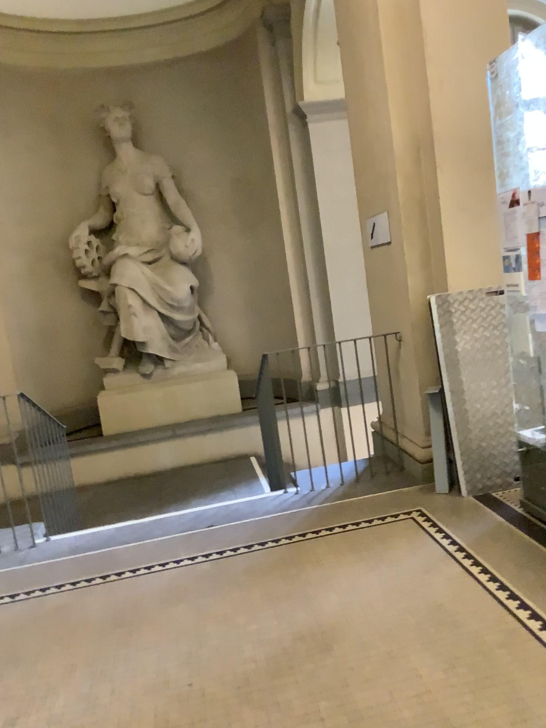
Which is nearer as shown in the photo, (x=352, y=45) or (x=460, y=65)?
(x=460, y=65)

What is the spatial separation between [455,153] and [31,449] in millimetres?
3262

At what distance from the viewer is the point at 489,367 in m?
3.71

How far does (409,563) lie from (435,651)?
70 cm

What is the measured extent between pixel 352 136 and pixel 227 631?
3.26 m

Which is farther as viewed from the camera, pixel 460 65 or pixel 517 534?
pixel 460 65

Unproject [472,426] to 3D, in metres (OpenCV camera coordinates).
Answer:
(1.23, 0.40, 3.71)

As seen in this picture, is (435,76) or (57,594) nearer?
(57,594)

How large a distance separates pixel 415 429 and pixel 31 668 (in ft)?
8.94

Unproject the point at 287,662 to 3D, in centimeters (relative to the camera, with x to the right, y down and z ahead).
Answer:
(5, 116, 232)

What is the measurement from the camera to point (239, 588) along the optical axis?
2.96m

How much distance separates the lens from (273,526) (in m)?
3.61

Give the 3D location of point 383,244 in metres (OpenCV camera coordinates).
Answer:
(0.77, -0.82, 4.21)

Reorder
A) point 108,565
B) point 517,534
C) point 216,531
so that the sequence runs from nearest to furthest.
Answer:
point 517,534, point 108,565, point 216,531

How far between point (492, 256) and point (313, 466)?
1.83m

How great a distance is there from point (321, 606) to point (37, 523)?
7.14 feet

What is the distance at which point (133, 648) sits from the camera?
257 cm

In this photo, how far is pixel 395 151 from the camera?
151 inches

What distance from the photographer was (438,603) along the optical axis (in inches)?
101

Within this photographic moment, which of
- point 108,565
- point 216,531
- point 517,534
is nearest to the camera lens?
point 517,534

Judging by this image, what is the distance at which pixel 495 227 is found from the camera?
137 inches

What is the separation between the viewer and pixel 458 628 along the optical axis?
7.79 feet

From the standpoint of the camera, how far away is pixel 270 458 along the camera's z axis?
423cm
